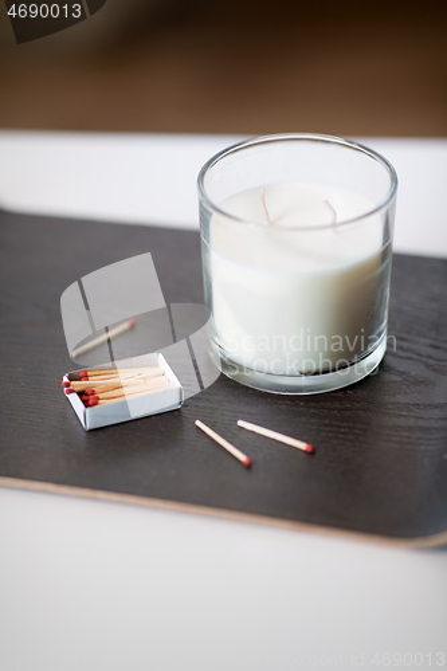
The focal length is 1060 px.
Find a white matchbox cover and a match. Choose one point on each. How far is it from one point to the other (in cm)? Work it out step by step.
White matchbox cover: at (130, 403), depth ≈ 47.5 cm
Match: at (277, 436), depth ≈ 47.0 cm
Difference across the image ≈ 6.7 cm
Depth difference = 47.5 - 47.0 = 0.5 cm
Distance = √(difference across the image² + depth difference²) = √(6.7² + 0.5²) = 6.7 cm
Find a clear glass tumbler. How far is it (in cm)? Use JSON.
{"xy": [295, 261], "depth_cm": 45.1}
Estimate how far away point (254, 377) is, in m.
0.49
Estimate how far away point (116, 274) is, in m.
0.58
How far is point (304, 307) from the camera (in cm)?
46.0
